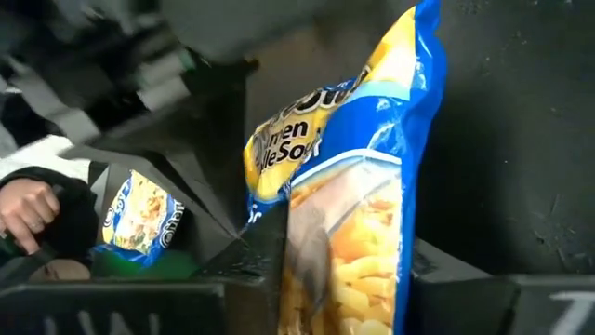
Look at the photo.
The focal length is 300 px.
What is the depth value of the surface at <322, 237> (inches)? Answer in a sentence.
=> The camera sees the surface at <322, 237> at a depth of 2.8 inches.
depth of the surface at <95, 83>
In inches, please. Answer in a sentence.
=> The surface at <95, 83> is at a depth of 4.1 inches.
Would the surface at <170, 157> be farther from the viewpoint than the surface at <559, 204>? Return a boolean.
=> True
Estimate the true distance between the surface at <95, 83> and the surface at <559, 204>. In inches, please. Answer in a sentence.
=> The straight-line distance between the surface at <95, 83> and the surface at <559, 204> is 6.0 inches.
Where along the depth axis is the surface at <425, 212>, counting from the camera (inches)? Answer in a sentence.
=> Relative to the camera, the surface at <425, 212> sits at a depth of 4.5 inches.
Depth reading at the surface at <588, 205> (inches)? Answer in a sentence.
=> Measured from the camera, the surface at <588, 205> is 3.3 inches away.
